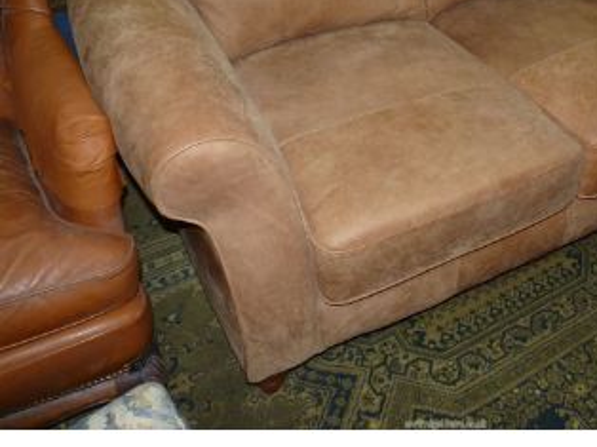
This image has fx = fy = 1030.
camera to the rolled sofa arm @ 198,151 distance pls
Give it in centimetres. 163.2 centimetres
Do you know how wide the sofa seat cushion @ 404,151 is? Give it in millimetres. 661 millimetres
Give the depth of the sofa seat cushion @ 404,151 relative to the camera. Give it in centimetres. 189.7 centimetres
